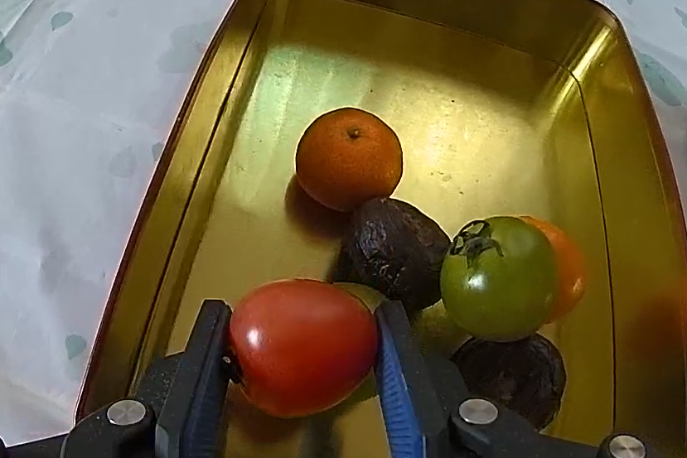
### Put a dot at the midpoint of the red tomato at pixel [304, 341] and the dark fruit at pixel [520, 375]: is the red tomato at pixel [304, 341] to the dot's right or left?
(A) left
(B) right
A

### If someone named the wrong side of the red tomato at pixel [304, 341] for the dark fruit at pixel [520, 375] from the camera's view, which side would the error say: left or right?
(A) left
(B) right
A

